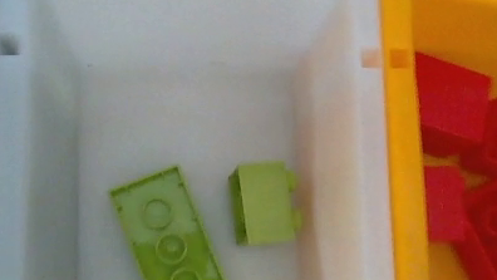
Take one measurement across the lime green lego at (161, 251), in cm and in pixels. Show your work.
Actual size ≈ 3.0 cm
Endpoints: (138, 261), (205, 234)
Apparent size = sqrt((205 - 138)^2 + (261 - 234)^2) = 72 px
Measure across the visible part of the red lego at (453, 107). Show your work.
Actual size ≈ 3.9 cm
Endpoints: (453, 64), (453, 153)
Apparent size = 153 - 64 = 89 px
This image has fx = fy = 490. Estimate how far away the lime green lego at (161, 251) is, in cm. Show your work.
Distance = focal length * actual size / apparent size = 490 * 3.0 / 72 = 20.4 cm
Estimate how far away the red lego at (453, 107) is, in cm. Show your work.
Distance = focal length * actual size / apparent size = 490 * 3.9 / 89 = 21.5 cm
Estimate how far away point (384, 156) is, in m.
0.159
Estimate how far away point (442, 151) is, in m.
0.227
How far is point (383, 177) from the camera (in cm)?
15.7
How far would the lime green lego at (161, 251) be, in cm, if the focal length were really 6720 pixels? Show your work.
Distance = focal length * actual size / apparent size = 6720 * 3.0 / 72 = 280.0 cm
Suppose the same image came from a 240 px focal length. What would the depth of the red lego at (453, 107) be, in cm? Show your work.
Distance = focal length * actual size / apparent size = 240 * 3.9 / 89 = 10.5 cm
